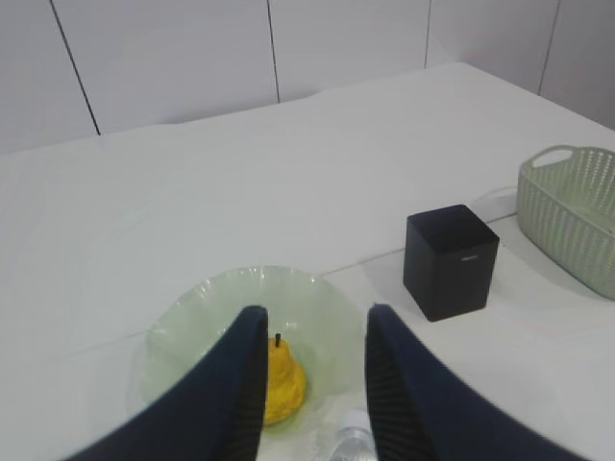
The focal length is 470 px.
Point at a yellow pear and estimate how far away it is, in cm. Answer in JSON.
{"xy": [286, 375], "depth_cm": 42.4}
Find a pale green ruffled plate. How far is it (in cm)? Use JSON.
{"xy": [321, 326], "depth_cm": 51.9}
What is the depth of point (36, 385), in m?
0.506
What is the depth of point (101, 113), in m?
0.966
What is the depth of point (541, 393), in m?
0.463
